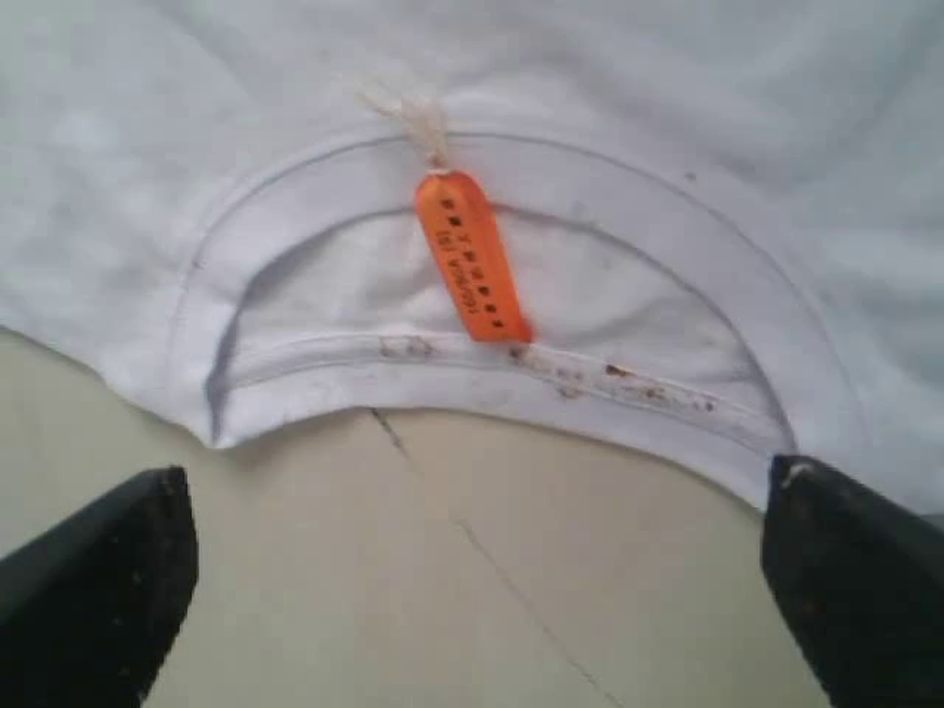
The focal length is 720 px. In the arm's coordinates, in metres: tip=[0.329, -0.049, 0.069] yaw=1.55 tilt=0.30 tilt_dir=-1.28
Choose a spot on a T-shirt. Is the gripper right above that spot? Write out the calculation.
T-shirt: pixel (710, 176)
Where the gripper would land: (568, 305)
Offset right in the picture ≈ 0.031 m
Offset up in the picture ≈ 0.038 m
Picture right, in the arm's axes = (cos(yaw), sin(yaw)) = (cos(1.55), sin(1.55)) = (0.021, 1.000)
Picture up, in the arm's axes = (-sin(yaw), cos(yaw)) = (-1.000, 0.021)
Move = offset right × picture right + offset up × picture up = 0.031 × (0.021, 1.000) + 0.038 × (-1.000, 0.021) = (-0.037, 0.032) m
Goal = tip + move = (0.329, -0.049) + (-0.037, 0.032) = (0.292, -0.017) m
Distance to move = √((-0.037)² + 0.032²) = 0.049 m
Lined up (within 0.02 m)? 0.049 ≥ 0.02, so no
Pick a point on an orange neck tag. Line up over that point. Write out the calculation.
Orange neck tag: pixel (460, 227)
Where the gripper would land: (568, 305)
Offset right in the picture ≈ -0.027 m
Offset up in the picture ≈ 0.022 m
Picture right, in the arm's axes = (cos(yaw), sin(yaw)) = (cos(1.55), sin(1.55)) = (0.021, 1.000)
Picture up, in the arm's axes = (-sin(yaw), cos(yaw)) = (-1.000, 0.021)
Move = offset right × picture right + offset up × picture up = -0.027 × (0.021, 1.000) + 0.022 × (-1.000, 0.021) = (-0.023, -0.027) m
Goal = tip + move = (0.329, -0.049) + (-0.023, -0.027) = (0.306, -0.076) m
Distance to move = √((-0.023)² + (-0.027)²) = 0.035 m
Lined up already (within 0.02 m)? 0.035 ≥ 0.02, so no
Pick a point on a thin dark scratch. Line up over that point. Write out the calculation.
Thin dark scratch: pixel (463, 527)
Where the gripper would land: (568, 305)
Offset right in the picture ≈ -0.029 m
Offset up in the picture ≈ -0.084 m
Picture right, in the arm's axes = (cos(yaw), sin(yaw)) = (cos(1.55), sin(1.55)) = (0.021, 1.000)
Picture up, in the arm's axes = (-sin(yaw), cos(yaw)) = (-1.000, 0.021)
Move = offset right × picture right + offset up × picture up = -0.029 × (0.021, 1.000) + (-0.084) × (-1.000, 0.021) = (0.083, -0.031) m
Goal = tip + move = (0.329, -0.049) + (0.083, -0.031) = (0.412, -0.080) m
Distance to move = √(0.083² + (-0.031)²) = 0.089 m
Lined up already (within 0.02 m)? 0.089 ≥ 0.02, so no
